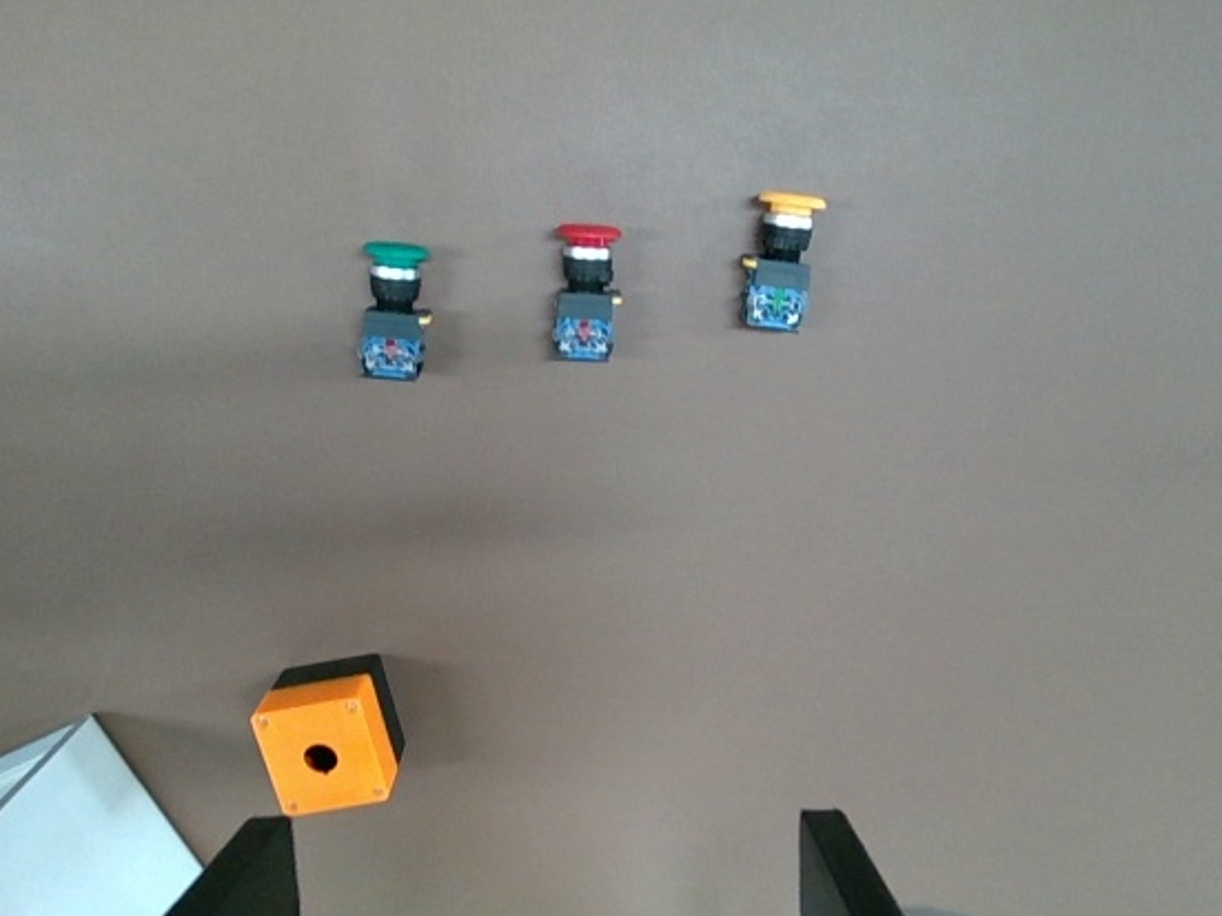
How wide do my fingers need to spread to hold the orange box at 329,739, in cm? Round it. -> 9 cm
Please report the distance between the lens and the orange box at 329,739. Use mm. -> 549 mm
